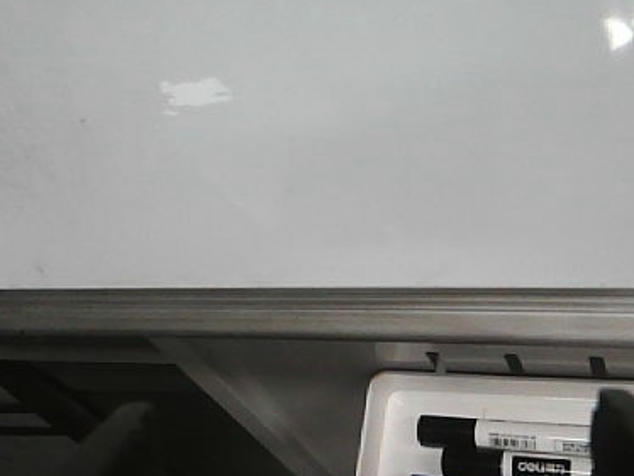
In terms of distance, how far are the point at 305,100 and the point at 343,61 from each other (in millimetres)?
20

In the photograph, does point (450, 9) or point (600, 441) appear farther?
point (450, 9)

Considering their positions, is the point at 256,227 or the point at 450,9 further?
the point at 256,227

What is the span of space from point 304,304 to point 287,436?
0.905 ft

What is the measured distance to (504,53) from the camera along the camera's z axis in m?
0.256

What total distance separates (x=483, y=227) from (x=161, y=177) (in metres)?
0.126

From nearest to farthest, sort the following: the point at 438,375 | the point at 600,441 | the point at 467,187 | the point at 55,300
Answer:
the point at 600,441
the point at 467,187
the point at 55,300
the point at 438,375

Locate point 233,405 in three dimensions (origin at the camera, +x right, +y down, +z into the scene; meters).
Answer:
(-0.052, 0.105, 0.525)

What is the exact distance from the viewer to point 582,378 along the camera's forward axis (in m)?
0.409

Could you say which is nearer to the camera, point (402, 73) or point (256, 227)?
point (402, 73)

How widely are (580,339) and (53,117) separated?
0.216 m

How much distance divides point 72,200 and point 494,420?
0.233m

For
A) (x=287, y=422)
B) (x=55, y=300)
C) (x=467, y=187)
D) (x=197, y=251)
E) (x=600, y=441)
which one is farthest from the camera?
(x=287, y=422)

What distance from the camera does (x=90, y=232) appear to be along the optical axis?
0.344m

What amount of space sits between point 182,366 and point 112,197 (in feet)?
0.589

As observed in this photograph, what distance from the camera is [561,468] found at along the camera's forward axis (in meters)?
0.396

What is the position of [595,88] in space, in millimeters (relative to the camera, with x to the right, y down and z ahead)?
(85, -45, 248)

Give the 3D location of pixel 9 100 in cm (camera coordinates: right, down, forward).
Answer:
(-12.1, -5.4, 34.0)

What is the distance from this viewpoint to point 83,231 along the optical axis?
34.5cm

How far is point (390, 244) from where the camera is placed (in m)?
0.292

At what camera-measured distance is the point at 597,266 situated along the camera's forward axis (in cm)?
26.4

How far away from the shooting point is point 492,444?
1.368 feet

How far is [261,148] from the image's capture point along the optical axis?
0.301 m
